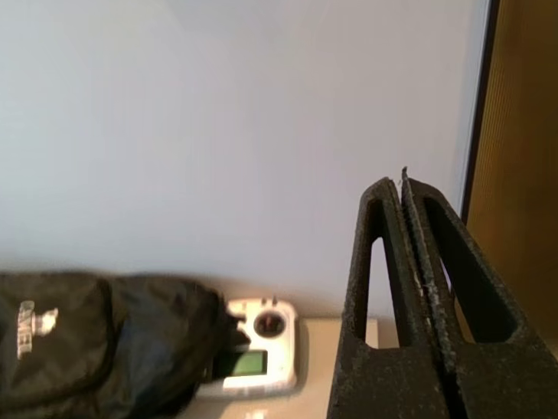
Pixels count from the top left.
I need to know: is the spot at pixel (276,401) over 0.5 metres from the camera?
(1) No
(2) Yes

2

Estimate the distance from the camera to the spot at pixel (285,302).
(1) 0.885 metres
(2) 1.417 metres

1

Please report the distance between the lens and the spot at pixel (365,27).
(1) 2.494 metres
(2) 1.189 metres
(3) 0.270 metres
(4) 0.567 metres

4

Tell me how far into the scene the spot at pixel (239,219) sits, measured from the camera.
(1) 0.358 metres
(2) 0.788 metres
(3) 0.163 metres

2

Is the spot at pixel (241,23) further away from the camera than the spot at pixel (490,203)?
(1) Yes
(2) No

2

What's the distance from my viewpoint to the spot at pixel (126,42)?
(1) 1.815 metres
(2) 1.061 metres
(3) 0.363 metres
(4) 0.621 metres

4

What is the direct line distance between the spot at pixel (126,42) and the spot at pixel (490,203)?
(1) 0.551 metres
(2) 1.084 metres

1

